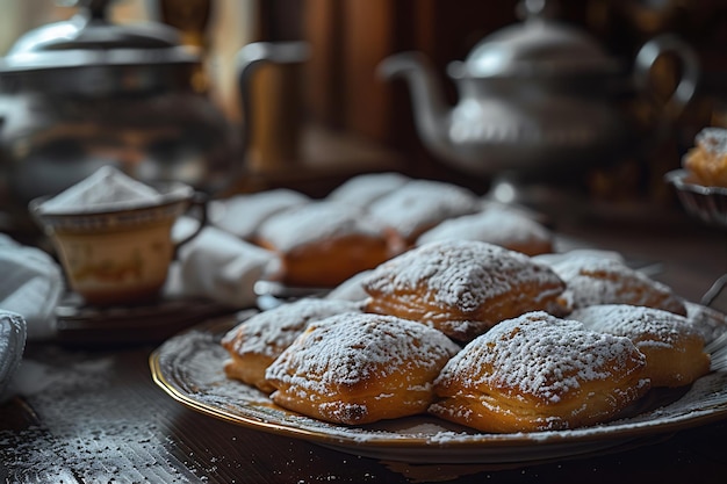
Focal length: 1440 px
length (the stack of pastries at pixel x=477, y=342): 7.8 inches
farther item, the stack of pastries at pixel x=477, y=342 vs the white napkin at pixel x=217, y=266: the white napkin
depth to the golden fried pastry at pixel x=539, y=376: 21.6 inches
